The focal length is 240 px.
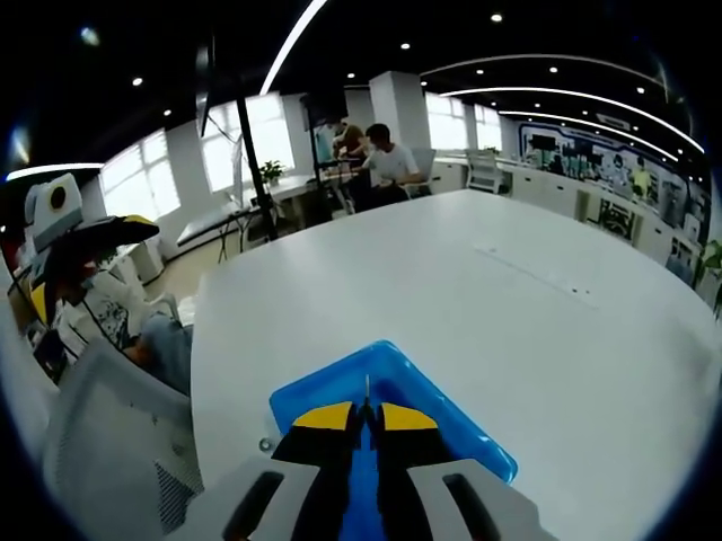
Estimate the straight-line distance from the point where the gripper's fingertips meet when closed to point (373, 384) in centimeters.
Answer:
11.0

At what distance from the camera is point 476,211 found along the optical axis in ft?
2.321

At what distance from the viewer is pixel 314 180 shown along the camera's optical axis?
6.581 ft

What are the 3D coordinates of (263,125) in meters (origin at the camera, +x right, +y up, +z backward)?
(-1.699, 2.754, -3.073)

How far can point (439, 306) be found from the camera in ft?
1.093

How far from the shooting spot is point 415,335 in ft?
0.956

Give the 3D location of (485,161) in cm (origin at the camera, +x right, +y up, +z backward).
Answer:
(140.0, 146.6, -221.3)

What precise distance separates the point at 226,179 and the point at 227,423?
415.4 centimetres

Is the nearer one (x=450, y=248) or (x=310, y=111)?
(x=450, y=248)

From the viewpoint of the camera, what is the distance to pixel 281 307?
38.0 centimetres

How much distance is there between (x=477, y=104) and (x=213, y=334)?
7153 millimetres

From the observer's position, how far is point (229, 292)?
0.449 meters

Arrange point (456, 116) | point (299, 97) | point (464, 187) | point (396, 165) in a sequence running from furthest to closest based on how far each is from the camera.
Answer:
1. point (456, 116)
2. point (299, 97)
3. point (464, 187)
4. point (396, 165)

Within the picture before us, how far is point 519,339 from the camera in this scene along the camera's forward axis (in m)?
0.252

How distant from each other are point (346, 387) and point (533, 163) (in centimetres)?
550.3

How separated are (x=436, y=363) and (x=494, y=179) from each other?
8.914 feet

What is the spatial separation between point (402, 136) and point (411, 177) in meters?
1.924

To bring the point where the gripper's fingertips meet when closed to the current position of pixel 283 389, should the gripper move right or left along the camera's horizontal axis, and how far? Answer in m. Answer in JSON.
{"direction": "left", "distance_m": 0.073}

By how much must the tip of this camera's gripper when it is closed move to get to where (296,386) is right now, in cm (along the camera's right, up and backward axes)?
(-6.2, -2.2, -6.2)

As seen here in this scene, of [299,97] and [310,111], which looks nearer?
[310,111]

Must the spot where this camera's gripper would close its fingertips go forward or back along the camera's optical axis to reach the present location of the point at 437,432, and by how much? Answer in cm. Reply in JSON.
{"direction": "back", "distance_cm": 5.3}

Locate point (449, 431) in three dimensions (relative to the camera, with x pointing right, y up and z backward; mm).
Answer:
(67, -111, -154)

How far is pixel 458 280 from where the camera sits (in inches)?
14.98

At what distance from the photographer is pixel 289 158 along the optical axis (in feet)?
11.704

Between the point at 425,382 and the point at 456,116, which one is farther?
the point at 456,116

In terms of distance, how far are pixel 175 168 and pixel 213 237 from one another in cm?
147.4

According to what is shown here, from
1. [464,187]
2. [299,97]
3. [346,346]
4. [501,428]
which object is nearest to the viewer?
[501,428]
